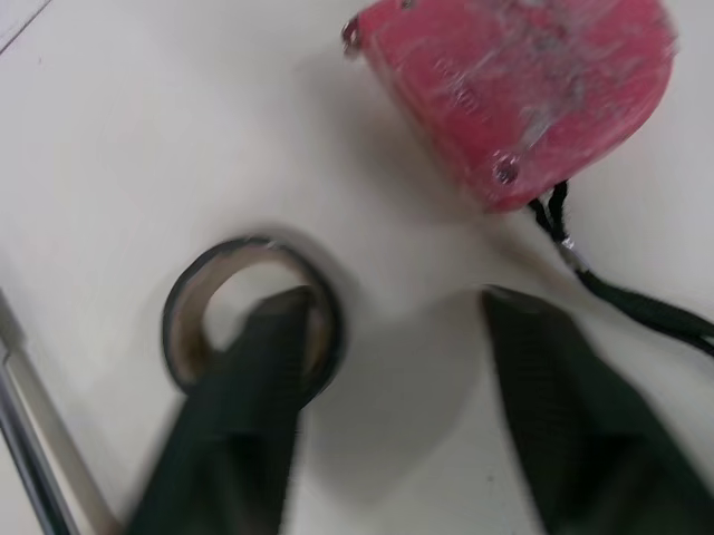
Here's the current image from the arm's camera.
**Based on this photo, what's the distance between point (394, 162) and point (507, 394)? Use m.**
0.059 m

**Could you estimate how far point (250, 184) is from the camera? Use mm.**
111 mm

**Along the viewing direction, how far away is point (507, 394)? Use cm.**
9.3 cm

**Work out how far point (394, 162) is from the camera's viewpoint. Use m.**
0.107 m

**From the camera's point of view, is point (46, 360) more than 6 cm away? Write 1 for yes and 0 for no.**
1

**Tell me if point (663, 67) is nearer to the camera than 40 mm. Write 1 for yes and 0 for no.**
0

